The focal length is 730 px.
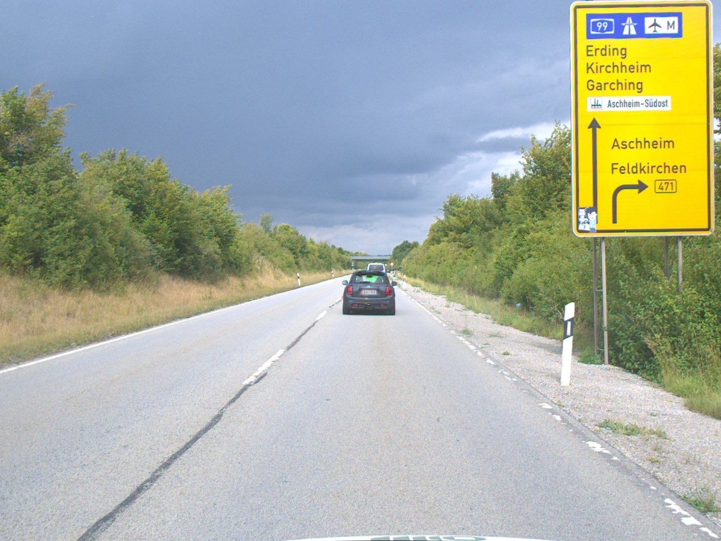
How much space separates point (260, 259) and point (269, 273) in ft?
11.8

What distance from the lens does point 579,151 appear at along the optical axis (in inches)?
482

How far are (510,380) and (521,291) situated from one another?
1706cm

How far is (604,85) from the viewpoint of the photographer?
1218cm

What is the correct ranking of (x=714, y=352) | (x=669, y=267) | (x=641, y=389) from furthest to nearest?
(x=669, y=267) > (x=714, y=352) > (x=641, y=389)

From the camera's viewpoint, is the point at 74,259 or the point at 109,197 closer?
the point at 74,259

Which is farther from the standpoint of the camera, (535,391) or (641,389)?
(641,389)

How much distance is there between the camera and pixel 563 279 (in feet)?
68.8

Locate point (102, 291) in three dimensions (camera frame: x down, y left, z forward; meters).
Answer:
(0.72, 9.19, 26.41)

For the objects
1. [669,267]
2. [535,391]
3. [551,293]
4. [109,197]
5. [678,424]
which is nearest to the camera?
[678,424]

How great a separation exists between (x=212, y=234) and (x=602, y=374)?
35773mm

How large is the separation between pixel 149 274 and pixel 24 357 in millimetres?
20114

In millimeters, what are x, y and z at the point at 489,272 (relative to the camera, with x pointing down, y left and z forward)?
(103, -6819, 38241)

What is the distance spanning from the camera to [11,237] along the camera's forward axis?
868 inches

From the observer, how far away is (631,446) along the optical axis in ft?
21.2

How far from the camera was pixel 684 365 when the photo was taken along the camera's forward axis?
37.7ft

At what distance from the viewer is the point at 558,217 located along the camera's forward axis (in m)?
34.0

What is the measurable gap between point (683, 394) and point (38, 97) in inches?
980

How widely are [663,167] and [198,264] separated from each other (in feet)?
107

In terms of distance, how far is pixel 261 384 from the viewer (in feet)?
30.9

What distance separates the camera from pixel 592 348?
14.7 meters

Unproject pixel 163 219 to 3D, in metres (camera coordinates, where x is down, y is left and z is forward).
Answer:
(-2.45, 9.83, 36.80)

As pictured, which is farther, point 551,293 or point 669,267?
point 551,293
